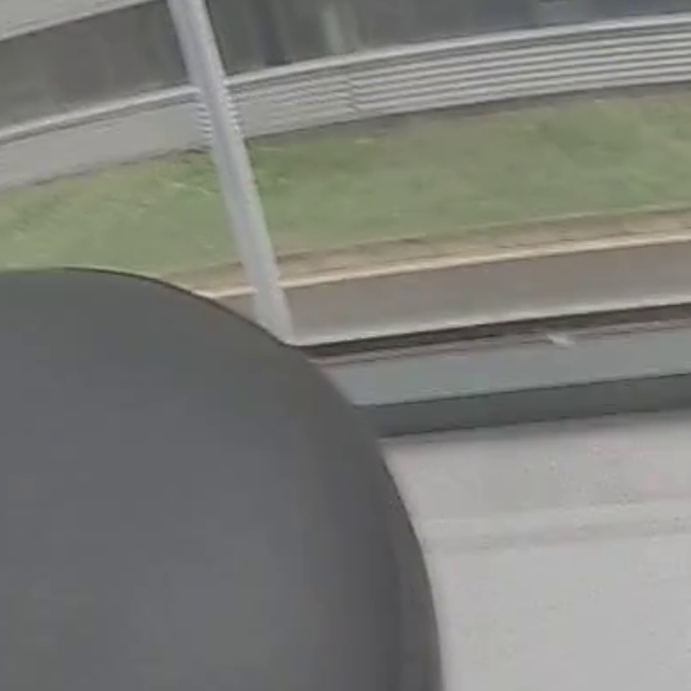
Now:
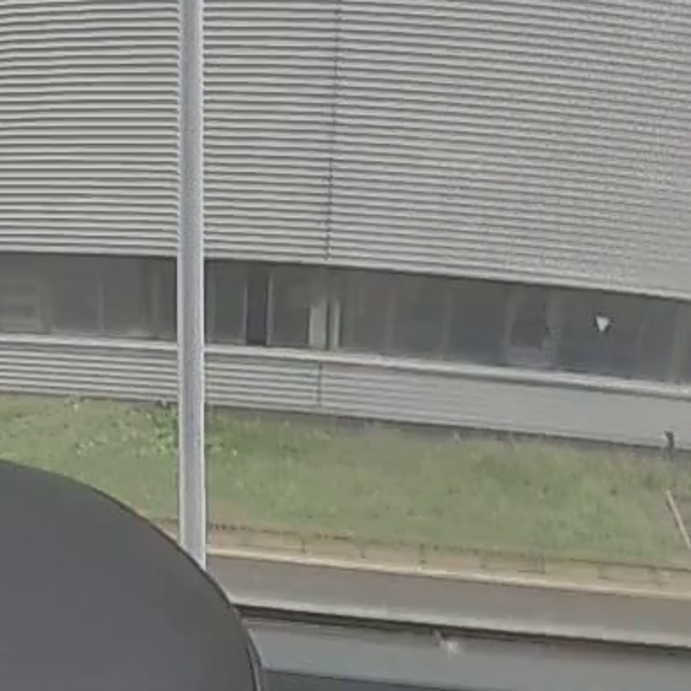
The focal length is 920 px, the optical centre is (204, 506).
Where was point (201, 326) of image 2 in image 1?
[215, 62]
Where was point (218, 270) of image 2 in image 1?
out of view
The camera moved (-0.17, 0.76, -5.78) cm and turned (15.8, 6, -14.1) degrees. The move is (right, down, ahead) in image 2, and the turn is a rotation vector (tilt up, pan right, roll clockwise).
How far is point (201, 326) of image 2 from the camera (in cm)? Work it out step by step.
In image 1: (215, 62)
Lens distortion: too large to triangulate
Depth by eye ≈ 80.8 cm
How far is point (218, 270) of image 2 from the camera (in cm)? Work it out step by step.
In image 1: out of view, so can't triangulate
Depth by eye ≈ 78.0 cm
